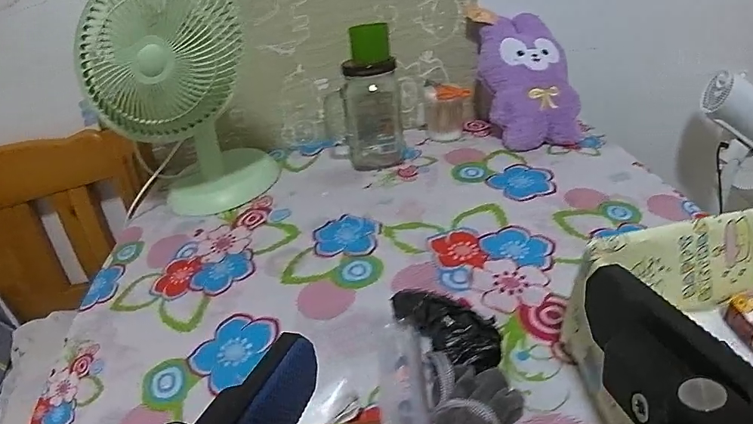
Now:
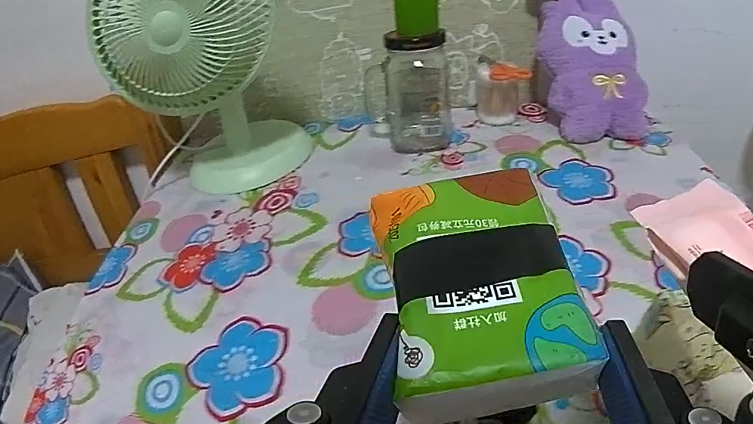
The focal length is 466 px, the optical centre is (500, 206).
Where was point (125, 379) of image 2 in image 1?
[129, 377]
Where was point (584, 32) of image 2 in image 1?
[519, 51]
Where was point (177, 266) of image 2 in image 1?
[167, 278]
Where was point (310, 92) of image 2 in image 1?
[273, 122]
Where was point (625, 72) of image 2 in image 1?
[558, 84]
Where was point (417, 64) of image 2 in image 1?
[372, 89]
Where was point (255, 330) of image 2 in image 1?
[248, 323]
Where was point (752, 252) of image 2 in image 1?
moved
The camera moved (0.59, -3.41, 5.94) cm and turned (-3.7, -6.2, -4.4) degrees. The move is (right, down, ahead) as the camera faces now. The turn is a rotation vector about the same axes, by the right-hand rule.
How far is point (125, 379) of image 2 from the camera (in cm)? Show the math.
Match in image 1: (129, 377)
Lens distortion: too large to triangulate
Estimated depth: about 25.6 cm
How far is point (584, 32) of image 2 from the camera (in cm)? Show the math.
Match in image 1: (519, 51)
Lens distortion: too large to triangulate
Estimated depth: about 57.0 cm
